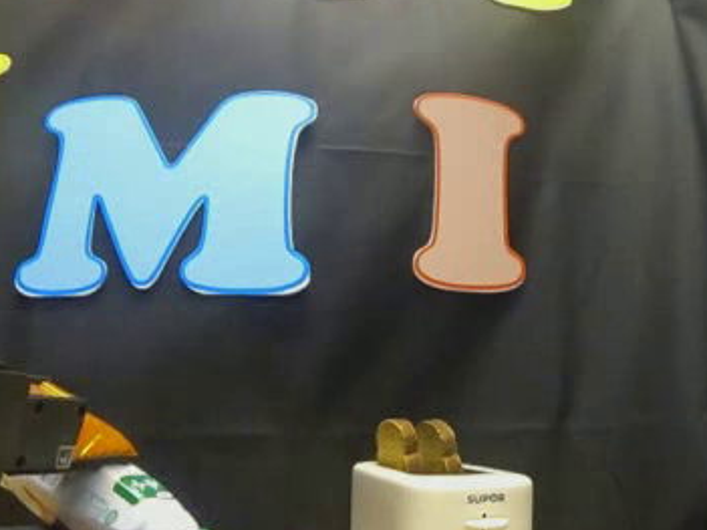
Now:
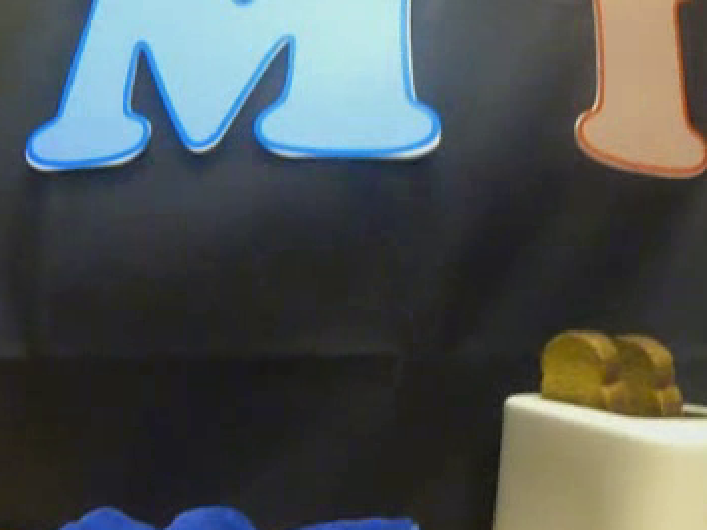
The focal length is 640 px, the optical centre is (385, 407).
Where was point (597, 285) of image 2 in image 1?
[437, 375]
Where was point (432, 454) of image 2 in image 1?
[306, 504]
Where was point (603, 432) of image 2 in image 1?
[394, 484]
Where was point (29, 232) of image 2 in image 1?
[18, 339]
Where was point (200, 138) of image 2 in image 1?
[142, 278]
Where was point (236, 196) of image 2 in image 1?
[167, 319]
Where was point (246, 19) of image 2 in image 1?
[173, 179]
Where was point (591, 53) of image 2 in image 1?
[430, 196]
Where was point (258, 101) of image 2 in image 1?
[182, 250]
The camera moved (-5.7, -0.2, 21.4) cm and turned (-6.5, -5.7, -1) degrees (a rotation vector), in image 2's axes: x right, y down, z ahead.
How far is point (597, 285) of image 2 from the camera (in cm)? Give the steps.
In image 1: (437, 375)
Lens distortion: too large to triangulate
Depth ≈ 52.7 cm
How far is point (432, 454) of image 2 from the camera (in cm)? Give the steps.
In image 1: (306, 504)
Lens distortion: too large to triangulate
Depth ≈ 53.0 cm
